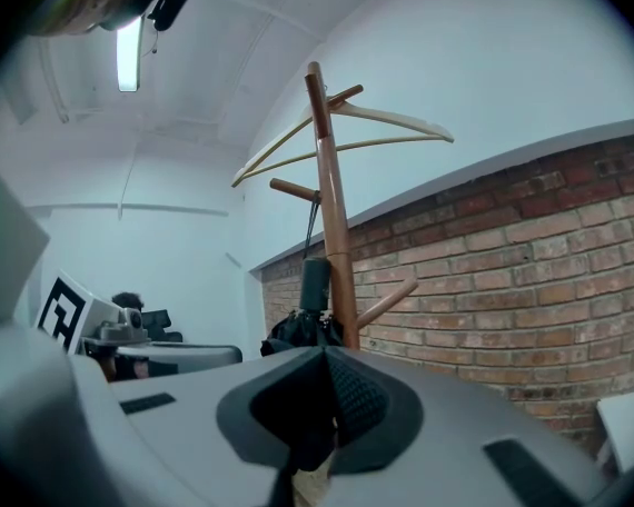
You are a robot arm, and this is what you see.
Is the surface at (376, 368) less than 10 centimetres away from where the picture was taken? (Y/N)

Y

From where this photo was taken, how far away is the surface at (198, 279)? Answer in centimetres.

151.6 centimetres

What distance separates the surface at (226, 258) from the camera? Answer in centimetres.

173.1 centimetres

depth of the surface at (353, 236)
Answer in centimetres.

77.5 centimetres

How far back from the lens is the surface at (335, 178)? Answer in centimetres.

22.6 centimetres

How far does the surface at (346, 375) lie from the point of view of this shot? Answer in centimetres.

7.7 centimetres

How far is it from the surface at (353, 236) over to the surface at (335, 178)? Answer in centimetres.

56.9 centimetres

